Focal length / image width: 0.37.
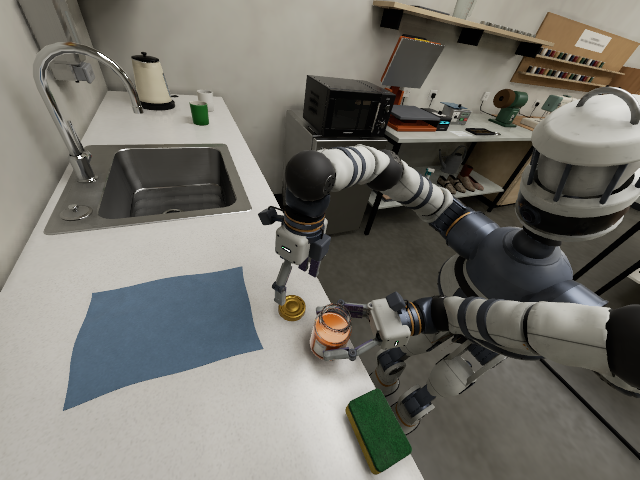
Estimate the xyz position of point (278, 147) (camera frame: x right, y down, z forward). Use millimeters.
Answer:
(-345, -770, 2122)

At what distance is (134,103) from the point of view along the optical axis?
72.5 centimetres

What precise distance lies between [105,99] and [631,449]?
3.25 m

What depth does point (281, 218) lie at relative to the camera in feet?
1.38

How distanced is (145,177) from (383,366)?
1260 millimetres

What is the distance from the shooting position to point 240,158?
42.46 inches

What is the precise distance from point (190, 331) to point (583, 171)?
0.70 meters

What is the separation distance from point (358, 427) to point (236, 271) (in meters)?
0.41

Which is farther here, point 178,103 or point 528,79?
point 528,79

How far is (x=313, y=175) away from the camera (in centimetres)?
32.1

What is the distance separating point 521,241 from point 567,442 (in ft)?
4.95

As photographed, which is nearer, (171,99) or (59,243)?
(59,243)

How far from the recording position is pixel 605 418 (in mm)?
1397

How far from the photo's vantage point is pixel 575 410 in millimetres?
1405

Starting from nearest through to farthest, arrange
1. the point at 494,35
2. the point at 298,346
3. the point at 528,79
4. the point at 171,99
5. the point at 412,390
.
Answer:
the point at 298,346 → the point at 412,390 → the point at 171,99 → the point at 494,35 → the point at 528,79

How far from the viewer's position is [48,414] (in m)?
0.38

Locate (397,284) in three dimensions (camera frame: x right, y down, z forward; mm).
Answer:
(581, 333, 1911)

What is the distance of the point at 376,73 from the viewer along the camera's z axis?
80.64 inches

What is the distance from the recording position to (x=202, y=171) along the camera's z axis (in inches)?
45.60

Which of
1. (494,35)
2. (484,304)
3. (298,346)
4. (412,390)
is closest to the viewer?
(484,304)

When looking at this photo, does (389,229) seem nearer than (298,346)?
No

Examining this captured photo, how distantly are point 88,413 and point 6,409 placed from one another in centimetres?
11.1

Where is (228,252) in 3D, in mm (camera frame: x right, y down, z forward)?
(-240, 33, 668)
